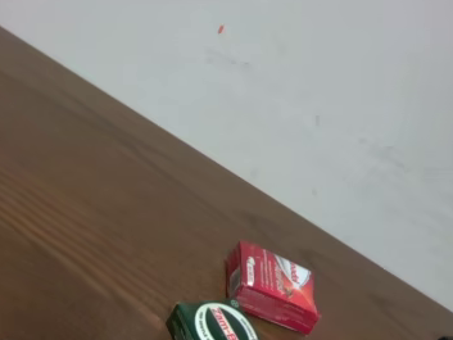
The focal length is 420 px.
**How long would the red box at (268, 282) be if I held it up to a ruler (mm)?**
94 millimeters end to end.

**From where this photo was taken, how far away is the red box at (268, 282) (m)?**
I'd say 0.384 meters.

